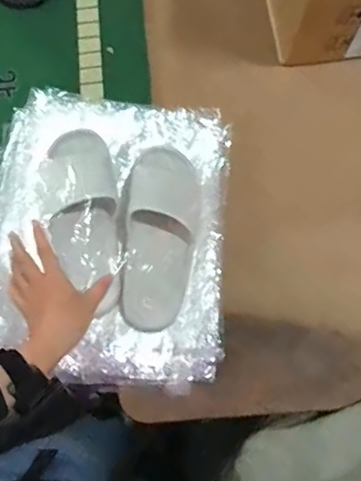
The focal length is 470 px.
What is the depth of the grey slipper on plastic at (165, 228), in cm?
68.4
